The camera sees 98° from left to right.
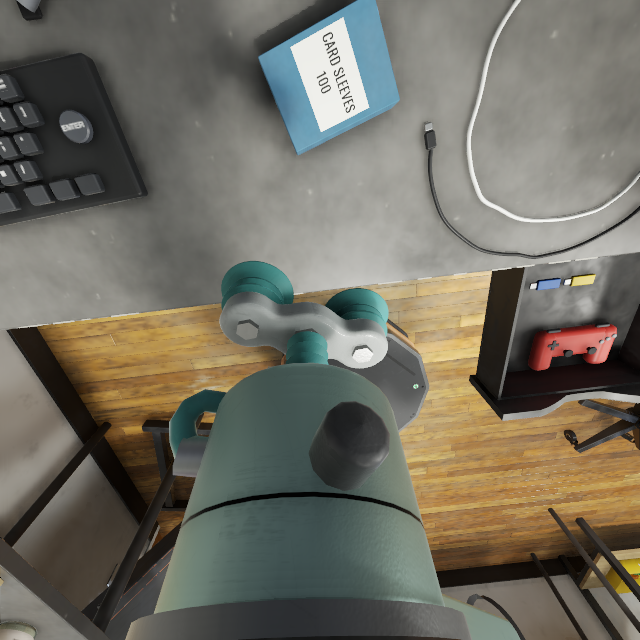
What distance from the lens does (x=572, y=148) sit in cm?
28.3

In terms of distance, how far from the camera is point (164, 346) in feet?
3.930

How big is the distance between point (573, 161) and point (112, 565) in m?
2.168

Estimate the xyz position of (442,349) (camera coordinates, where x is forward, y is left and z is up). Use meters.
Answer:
(1.262, -0.554, -0.133)

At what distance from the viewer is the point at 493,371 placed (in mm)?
518

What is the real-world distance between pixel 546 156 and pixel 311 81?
0.247 meters

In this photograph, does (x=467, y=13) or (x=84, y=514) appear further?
(x=84, y=514)

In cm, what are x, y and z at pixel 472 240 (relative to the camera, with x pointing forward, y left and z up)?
(31.9, -17.4, 9.1)

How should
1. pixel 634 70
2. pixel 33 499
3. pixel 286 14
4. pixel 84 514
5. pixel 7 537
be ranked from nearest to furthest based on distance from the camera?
pixel 286 14, pixel 634 70, pixel 7 537, pixel 33 499, pixel 84 514

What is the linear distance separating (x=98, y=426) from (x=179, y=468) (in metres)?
1.753

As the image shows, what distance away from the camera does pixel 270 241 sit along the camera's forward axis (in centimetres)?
31.1

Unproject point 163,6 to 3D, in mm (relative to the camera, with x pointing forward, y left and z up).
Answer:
(228, 128, 256)

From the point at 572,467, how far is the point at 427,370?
1231 millimetres

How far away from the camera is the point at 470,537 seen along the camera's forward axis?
1936 millimetres

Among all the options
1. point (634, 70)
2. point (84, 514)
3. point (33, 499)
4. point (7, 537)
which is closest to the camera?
point (634, 70)

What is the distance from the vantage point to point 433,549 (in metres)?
1.983

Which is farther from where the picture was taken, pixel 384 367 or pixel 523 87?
pixel 384 367

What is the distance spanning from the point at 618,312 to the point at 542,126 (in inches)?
18.21

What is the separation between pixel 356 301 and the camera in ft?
0.420

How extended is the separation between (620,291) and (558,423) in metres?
1.368

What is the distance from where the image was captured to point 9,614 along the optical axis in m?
0.564

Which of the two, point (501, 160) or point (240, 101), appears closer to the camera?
point (240, 101)

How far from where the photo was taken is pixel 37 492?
1.076 metres
